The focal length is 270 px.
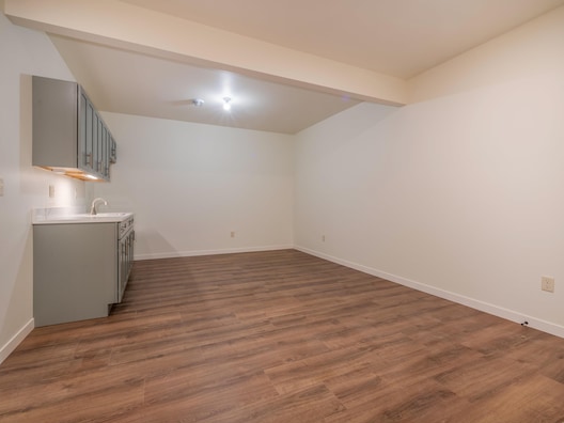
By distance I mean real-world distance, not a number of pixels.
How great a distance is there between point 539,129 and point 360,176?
2.26 m

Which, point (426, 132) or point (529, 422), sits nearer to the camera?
point (529, 422)

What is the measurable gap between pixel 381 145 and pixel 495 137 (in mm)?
1466

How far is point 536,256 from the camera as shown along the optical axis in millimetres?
2368

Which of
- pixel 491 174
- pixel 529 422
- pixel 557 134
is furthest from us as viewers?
pixel 491 174

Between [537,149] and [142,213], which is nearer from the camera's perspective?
[537,149]

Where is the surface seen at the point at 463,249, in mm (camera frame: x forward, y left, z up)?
(2936, -1992, -416)

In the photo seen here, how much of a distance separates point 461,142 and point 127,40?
3377 millimetres

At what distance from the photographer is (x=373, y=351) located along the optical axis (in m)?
1.99

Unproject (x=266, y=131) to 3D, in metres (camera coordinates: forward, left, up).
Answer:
(6.05, 0.35, 1.81)

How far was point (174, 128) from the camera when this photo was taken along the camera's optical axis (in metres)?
5.24

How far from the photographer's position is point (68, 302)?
2391mm

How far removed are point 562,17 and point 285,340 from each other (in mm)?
3442

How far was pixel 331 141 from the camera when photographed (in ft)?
16.6

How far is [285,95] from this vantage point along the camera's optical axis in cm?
395

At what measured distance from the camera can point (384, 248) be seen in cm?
393

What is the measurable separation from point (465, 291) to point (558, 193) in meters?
1.27

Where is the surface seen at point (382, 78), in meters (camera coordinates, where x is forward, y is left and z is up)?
(3.38, -1.28, 1.69)

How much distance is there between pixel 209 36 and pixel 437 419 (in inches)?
127

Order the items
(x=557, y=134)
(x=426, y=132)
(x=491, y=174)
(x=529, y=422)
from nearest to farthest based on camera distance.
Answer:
(x=529, y=422) → (x=557, y=134) → (x=491, y=174) → (x=426, y=132)

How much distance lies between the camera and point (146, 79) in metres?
3.42

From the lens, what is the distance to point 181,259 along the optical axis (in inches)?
202

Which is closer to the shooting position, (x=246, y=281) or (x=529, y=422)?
(x=529, y=422)
